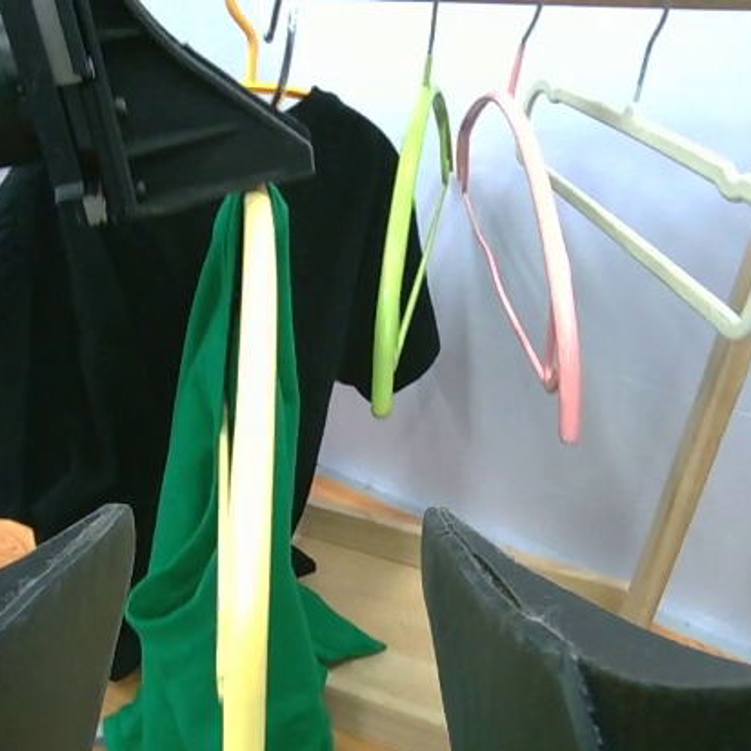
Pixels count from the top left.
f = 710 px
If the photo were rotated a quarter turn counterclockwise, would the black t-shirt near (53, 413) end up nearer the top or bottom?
Bottom.
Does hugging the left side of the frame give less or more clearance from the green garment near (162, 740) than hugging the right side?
Less.
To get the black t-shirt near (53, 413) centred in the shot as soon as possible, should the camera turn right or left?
Left.
